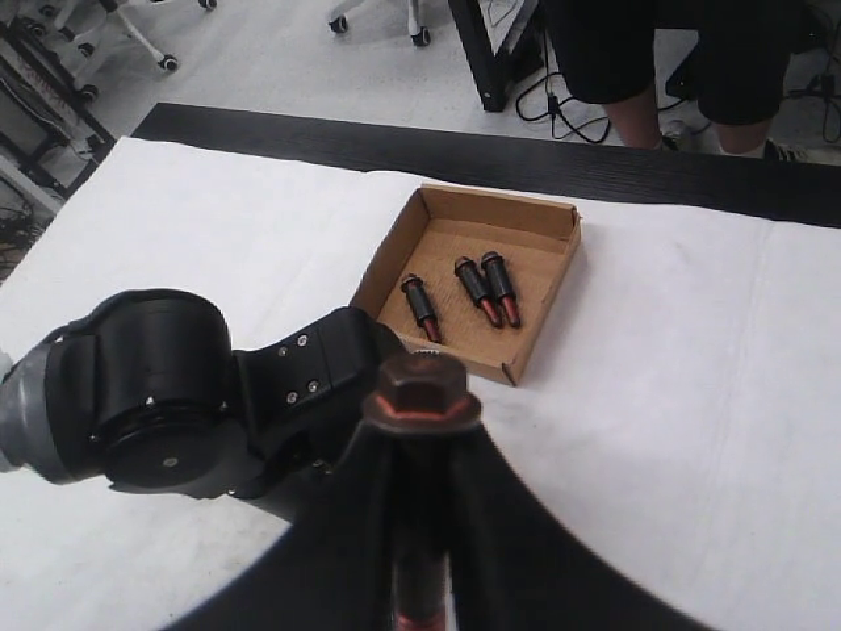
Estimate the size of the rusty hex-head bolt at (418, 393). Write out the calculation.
Real size ≈ 1.6 cm
Edge pixels: (373, 393), (469, 393)
Size in pixels = 469 - 373 = 96 px
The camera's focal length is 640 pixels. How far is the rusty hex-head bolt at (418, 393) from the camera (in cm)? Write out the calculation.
Depth = focal length × real size / size in pixels = 640 × 1.6 / 96 = 10.7 cm
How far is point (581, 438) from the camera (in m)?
0.467
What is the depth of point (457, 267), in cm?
56.5
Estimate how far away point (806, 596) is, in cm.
37.5
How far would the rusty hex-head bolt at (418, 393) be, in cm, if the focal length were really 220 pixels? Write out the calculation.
Depth = focal length × real size / size in pixels = 220 × 1.6 / 96 = 3.7 cm
